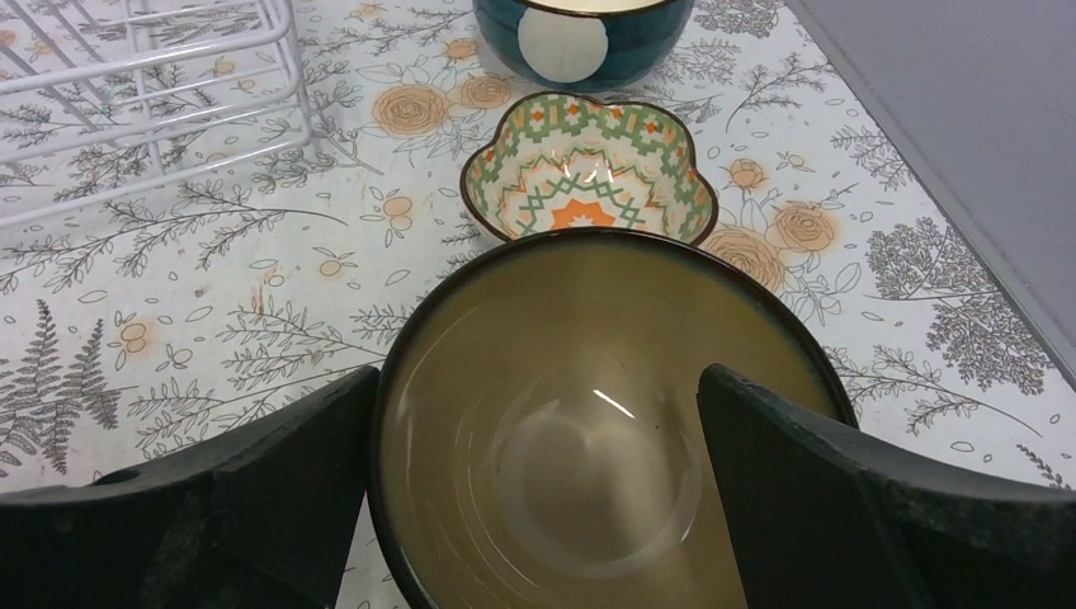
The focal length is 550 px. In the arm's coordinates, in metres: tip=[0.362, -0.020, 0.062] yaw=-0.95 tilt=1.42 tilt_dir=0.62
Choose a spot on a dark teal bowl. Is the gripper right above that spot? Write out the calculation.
Dark teal bowl: at (580, 51)
Going straight down, the gripper lands at: (538, 400)
Error right in the picture ≈ 0.017 m
Error up in the picture ≈ 0.163 m
Picture right, in the arm's axes = (cos(yaw), sin(yaw)) = (cos(-0.95), sin(-0.95)) = (0.582, -0.813)
Picture up, in the arm's axes = (-sin(yaw), cos(yaw)) = (0.813, 0.582)
Move = error right * picture right + error up * picture up = 0.017 * (0.582, -0.813) + 0.163 * (0.813, 0.582) = (0.142, 0.081) m
Goal = tip + move = (0.362, -0.020) + (0.142, 0.081) = (0.504, 0.061) m
Length of the move = sqrt(0.142^2 + 0.081^2) = 0.163 m
Lined up (within 0.02 m)? 0.163 >= 0.02, so no
